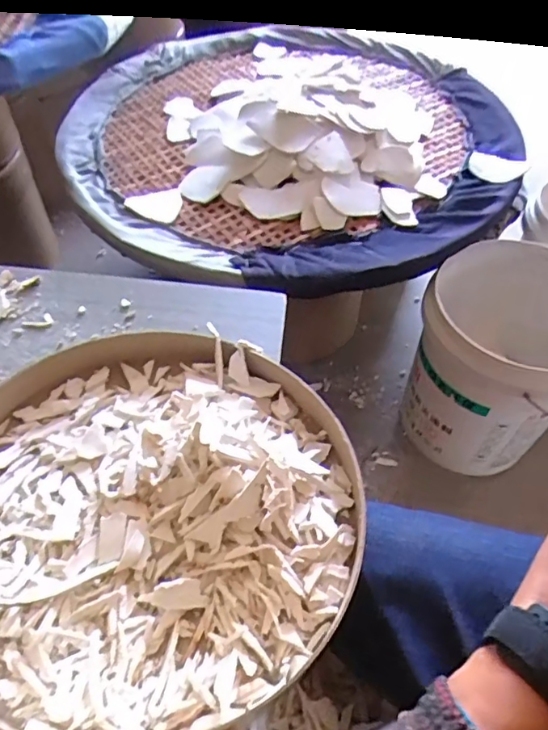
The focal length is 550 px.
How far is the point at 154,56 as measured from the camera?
4.265 feet

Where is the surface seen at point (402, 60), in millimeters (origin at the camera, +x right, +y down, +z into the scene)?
(268, -635, 1138)

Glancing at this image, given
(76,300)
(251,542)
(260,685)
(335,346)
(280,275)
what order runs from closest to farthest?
(260,685), (251,542), (76,300), (280,275), (335,346)

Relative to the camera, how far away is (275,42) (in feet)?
4.322

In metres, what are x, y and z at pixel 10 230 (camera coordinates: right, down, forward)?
(-0.565, -0.289, 1.174)

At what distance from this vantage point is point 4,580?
0.366 meters

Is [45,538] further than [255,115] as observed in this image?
No

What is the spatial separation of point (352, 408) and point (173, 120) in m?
0.689

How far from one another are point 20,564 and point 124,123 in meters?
0.996

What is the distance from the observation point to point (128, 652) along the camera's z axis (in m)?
0.339

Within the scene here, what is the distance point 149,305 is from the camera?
1.852 ft

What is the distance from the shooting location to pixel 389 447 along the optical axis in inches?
41.21

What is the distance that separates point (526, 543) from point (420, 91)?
36.61 inches

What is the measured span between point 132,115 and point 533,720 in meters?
1.203

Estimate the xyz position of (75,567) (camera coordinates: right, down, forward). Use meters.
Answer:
(-0.133, 0.136, 0.366)

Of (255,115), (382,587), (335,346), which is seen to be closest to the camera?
(382,587)

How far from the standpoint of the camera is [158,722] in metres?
0.317

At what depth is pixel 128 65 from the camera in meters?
1.271

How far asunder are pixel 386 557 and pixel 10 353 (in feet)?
1.279

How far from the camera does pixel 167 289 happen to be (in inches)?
22.86

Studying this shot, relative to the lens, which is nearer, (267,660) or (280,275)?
(267,660)

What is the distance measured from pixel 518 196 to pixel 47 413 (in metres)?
0.831

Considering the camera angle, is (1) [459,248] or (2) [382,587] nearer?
(2) [382,587]
